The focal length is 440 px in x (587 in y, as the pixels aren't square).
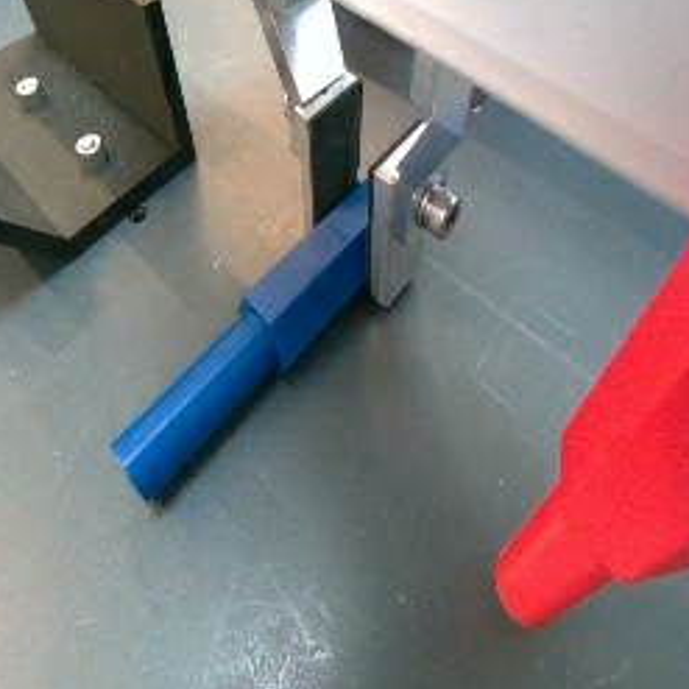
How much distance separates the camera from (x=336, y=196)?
15.7 centimetres

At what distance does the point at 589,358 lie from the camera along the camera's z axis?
0.453ft

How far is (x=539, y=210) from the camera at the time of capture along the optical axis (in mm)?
169

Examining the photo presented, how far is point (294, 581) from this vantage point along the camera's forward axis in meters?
0.108

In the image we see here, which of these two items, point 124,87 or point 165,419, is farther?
point 124,87

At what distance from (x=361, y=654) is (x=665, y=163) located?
0.093 m

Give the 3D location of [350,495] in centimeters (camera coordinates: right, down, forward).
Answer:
(0.1, 3.1, 11.8)

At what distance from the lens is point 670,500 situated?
2.08 inches

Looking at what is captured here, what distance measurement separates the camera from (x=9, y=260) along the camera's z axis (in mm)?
156

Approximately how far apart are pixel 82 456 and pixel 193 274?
57 mm

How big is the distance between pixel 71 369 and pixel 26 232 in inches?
1.49

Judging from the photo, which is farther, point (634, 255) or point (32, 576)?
point (634, 255)

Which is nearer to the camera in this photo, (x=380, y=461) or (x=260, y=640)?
(x=260, y=640)

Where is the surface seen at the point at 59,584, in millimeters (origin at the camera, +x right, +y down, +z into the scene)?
(-72, 45, 107)

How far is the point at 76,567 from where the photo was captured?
109 millimetres

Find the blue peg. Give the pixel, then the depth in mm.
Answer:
(244, 375), 130 mm

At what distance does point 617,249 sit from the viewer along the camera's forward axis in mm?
160
